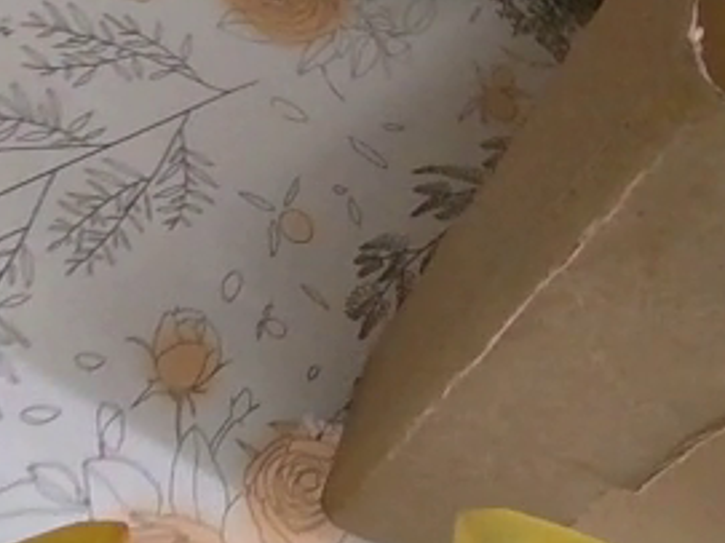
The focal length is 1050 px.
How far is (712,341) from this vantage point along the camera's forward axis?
0.16 m

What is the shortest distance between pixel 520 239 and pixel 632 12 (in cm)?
4.0

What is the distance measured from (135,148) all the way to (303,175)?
4.5 cm

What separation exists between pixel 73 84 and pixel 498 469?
0.13 meters

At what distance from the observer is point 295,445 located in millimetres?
235

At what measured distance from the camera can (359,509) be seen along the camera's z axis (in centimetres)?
22.2

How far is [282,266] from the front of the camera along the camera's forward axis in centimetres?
25.1

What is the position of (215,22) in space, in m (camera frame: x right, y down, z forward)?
(-0.039, -0.066, 0.271)

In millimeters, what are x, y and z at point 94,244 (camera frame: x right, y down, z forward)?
(-59, -6, 228)

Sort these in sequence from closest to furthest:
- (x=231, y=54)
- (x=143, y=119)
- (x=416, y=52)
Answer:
(x=143, y=119), (x=231, y=54), (x=416, y=52)

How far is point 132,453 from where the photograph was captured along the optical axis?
0.21 m

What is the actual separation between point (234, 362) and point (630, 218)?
0.375ft

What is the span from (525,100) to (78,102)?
0.14 metres

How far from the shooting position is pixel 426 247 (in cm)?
27.7

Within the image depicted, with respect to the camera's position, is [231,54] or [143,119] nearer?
[143,119]

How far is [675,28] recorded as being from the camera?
0.448ft

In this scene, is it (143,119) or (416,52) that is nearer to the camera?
(143,119)

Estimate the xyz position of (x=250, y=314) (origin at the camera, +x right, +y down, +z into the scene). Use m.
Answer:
(-0.026, 0.010, 0.242)

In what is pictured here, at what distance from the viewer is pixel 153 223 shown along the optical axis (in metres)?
0.24

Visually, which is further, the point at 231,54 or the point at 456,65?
the point at 456,65

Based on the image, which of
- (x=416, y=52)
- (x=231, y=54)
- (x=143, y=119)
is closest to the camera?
(x=143, y=119)

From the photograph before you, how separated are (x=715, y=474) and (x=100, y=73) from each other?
196 mm

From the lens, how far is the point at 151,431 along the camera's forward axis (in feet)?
0.71
